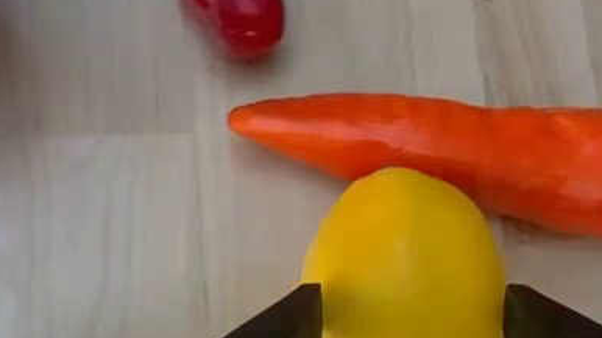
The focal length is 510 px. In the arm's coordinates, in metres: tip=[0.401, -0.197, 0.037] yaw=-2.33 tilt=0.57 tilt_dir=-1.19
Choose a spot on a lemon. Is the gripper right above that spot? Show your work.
Lemon: at (403, 306)
Going straight down, the gripper lands at: (419, 304)
Offset right in the picture: about -0.004 m
Offset up in the picture: about -0.001 m
Picture right, in the arm's axes = (cos(yaw), sin(yaw)) = (cos(-2.33), sin(-2.33)) = (-0.688, -0.725)
Picture up, in the arm's axes = (-sin(yaw), cos(yaw)) = (0.725, -0.688)
Move = offset right * picture right + offset up * picture up = -0.004 * (-0.688, -0.725) + (-0.001) * (0.725, -0.688) = (0.002, 0.004) m
New position = tip + move = (0.401, -0.197) + (0.002, 0.004) = (0.403, -0.193) m
Length of the move = sqrt(0.002^2 + 0.004^2) = 0.004 m
Lined up (within 0.02 m)? 0.004 < 0.02, so yes
